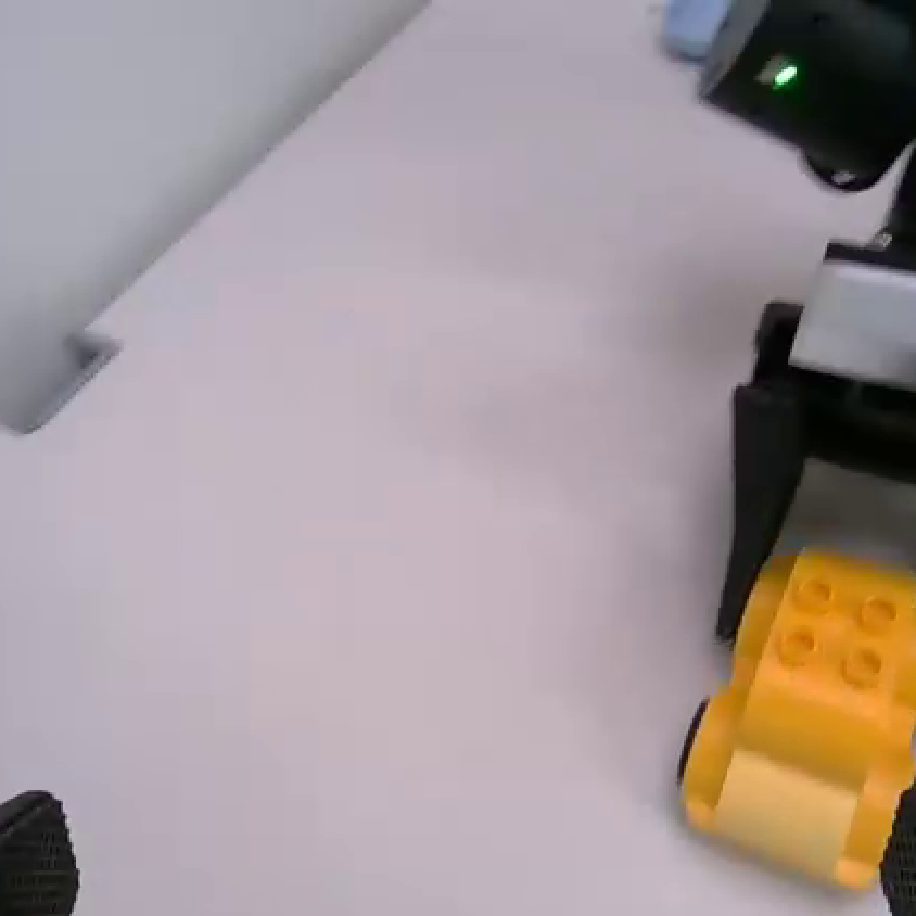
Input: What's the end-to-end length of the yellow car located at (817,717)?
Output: Around 8.8 centimeters
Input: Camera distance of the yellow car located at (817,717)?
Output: Around 21.8 centimeters
